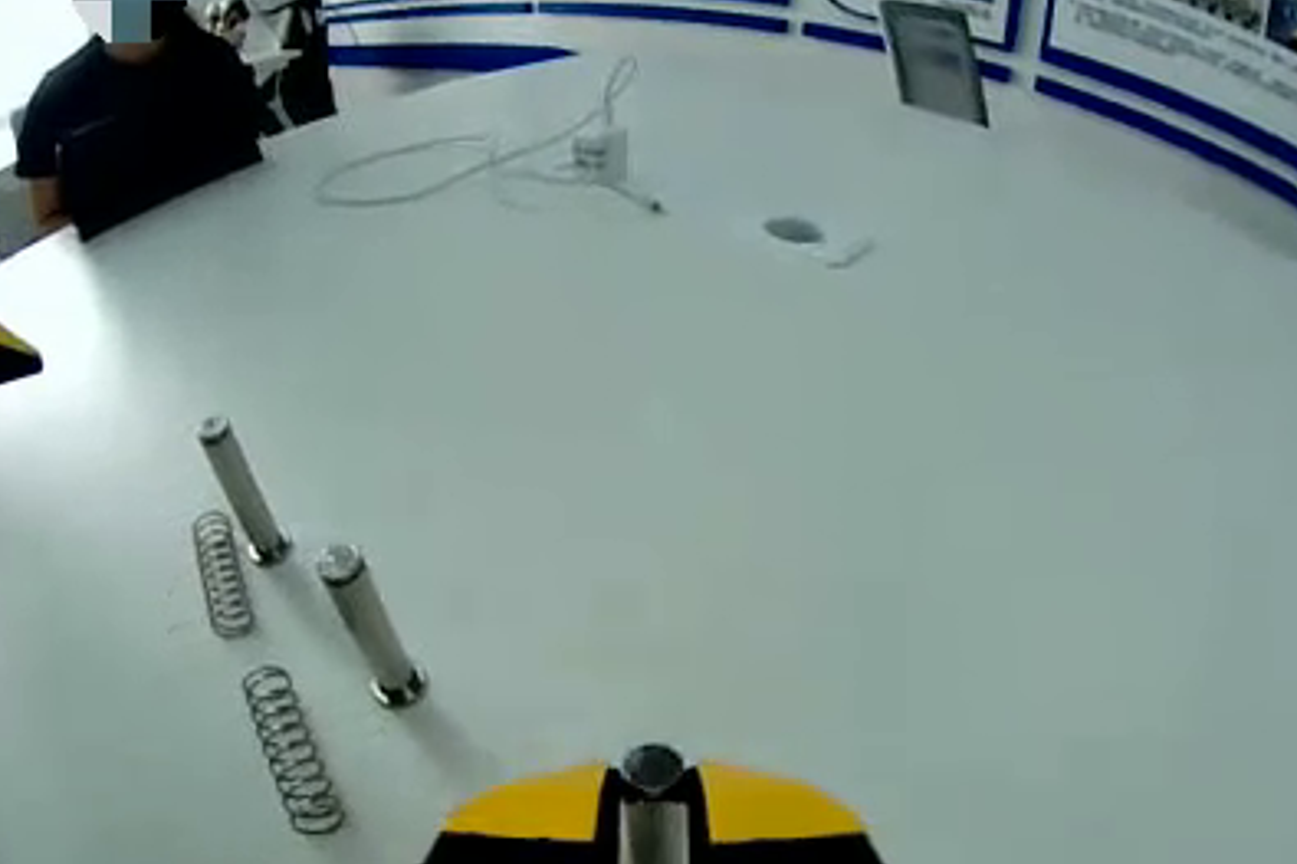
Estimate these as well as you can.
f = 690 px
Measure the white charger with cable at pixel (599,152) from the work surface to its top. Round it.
approximately 4 cm
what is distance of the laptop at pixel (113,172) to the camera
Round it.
approximately 49 cm
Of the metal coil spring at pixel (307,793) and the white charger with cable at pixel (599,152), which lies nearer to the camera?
the metal coil spring
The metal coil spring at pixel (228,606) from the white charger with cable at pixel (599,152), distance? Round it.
approximately 41 cm
